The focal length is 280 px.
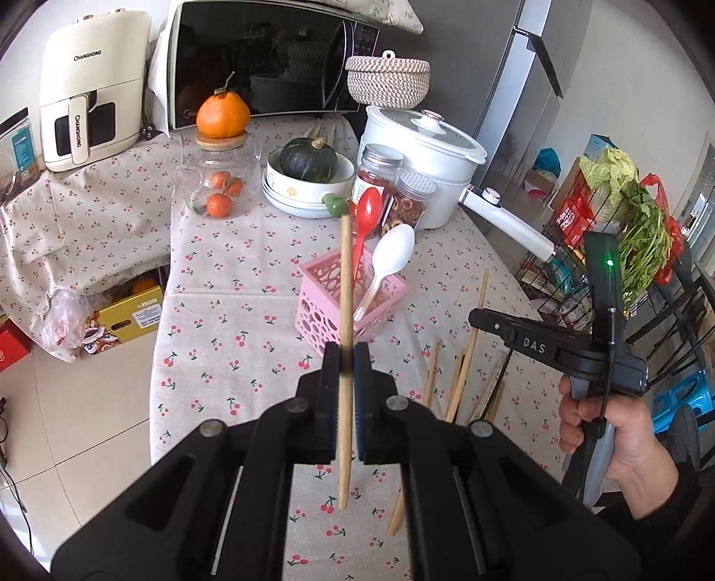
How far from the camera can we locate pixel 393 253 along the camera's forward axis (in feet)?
0.815

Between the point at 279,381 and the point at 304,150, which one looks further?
the point at 304,150

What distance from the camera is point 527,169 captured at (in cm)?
105.6

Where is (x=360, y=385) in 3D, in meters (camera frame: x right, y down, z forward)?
(0.005, 0.034, 0.086)

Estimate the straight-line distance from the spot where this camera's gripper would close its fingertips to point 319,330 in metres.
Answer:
0.138

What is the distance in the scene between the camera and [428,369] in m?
0.306

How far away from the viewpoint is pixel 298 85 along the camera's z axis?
1.501 ft

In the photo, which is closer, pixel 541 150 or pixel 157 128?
pixel 157 128

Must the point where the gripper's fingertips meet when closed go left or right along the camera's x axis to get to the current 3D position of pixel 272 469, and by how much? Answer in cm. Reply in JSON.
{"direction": "left", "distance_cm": 1.7}

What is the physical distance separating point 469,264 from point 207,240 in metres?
0.442

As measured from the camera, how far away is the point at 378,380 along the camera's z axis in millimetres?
90

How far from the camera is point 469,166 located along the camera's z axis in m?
0.388

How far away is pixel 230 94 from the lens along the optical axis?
0.296m

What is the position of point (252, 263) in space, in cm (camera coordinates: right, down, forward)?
(-12.5, -2.4, 35.5)

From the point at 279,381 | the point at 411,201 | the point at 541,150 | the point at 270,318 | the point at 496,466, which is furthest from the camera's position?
the point at 541,150

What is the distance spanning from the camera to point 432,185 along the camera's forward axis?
0.379m

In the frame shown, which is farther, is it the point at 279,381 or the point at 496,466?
the point at 279,381

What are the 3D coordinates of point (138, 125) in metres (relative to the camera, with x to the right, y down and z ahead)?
(-0.399, -0.301, 0.352)

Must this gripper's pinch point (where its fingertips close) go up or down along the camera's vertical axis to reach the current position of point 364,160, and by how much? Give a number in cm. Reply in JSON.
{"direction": "up", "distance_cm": 20.2}

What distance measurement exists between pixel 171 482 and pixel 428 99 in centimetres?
83.1

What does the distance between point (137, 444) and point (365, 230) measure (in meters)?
0.606

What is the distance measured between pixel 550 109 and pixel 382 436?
1255 mm

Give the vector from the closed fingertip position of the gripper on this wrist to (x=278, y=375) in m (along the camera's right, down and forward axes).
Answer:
(-0.068, 0.062, 0.135)

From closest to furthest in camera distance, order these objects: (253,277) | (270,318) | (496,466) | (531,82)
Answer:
(496,466)
(270,318)
(253,277)
(531,82)

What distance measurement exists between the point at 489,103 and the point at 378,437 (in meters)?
0.731

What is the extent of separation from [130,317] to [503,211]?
2.603ft

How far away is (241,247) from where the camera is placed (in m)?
0.368
